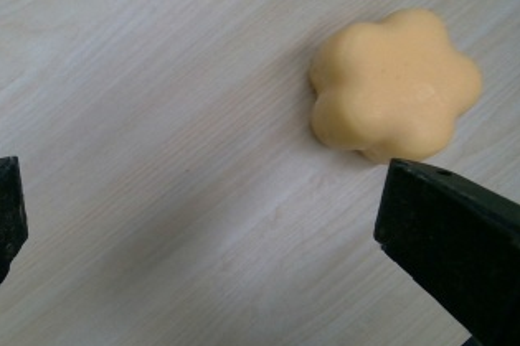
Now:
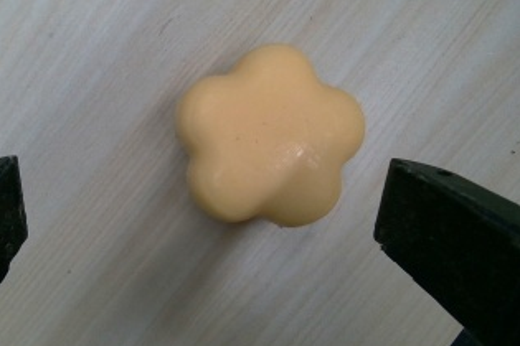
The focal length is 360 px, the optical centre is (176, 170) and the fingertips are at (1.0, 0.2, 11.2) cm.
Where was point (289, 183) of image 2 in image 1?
[418, 116]
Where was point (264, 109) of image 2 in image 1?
[407, 54]
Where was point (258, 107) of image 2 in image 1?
[402, 51]
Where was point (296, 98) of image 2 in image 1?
[432, 50]
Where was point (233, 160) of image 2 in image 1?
[376, 87]
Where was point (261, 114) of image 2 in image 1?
[404, 57]
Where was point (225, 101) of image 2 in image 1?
[376, 41]
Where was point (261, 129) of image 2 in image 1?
[402, 68]
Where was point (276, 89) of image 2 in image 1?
[417, 41]
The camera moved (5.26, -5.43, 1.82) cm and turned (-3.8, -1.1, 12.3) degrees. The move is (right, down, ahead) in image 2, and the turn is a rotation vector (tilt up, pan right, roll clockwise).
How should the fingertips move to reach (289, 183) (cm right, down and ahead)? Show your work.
In image 1: (418, 116)
Lens distortion: small
With the camera's turn undone = (418, 116) rotated by (3.8, 1.1, -12.3) degrees = (412, 38)
Shift in y = 38 − 183 = -145 px
Pixels from centre = 38 − 170 = -132 px
Depth = (focal length × move down − pixels from centre × move ahead) ÷ shift = (360 × (-5.43) − (-132) × 1.82) ÷ (-145) = (-1954.8 − (-240.24)) ÷ (-145) = -1714.56 ÷ (-145) = 11.8 cm
Right of the camera = (x − centre x) × depth ÷ focal length = (289 − 176) × 11.8 ÷ 360 = 3.7 cm
Down from the camera = (y − centre y) × depth ÷ focal length = (183 − 170) × 11.8 ÷ 360 = 0.4 cm
From the fingertips = (right, down, depth) − fingertips = (3.7, 0.4, 11.8) − (1.0, 0.2, 11.2) = (2.7, 0.2, 0.6) cm
Between the fingers? maybe
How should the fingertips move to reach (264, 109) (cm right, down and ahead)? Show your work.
In image 1: (407, 54)
Lens distortion: small
With the camera's turn undone = (407, 54) rotated by (3.8, 1.1, -12.3) degrees = (390, -24)
Shift in y = -24 − 109 = -133 px
Pixels from centre = -24 − 170 = -194 px
Depth = (focal length × move down − pixels from centre × move ahead) ÷ shift = (360 × (-5.43) − (-194) × 1.82) ÷ (-133) = (-1954.8 − (-353.08)) ÷ (-133) = -1601.72 ÷ (-133) = 12.0 cm
Right of the camera = (x − centre x) × depth ÷ focal length = (264 − 176) × 12.0 ÷ 360 = 2.9 cm
Down from the camera = (y − centre y) × depth ÷ focal length = (109 − 170) × 12.0 ÷ 360 = -2.0 cm
From the fingertips = (right, down, depth) − fingertips = (2.9, -2.0, 12.0) − (1.0, 0.2, 11.2) = (1.9, -2.2, 0.8) cm
Between the fingers? no
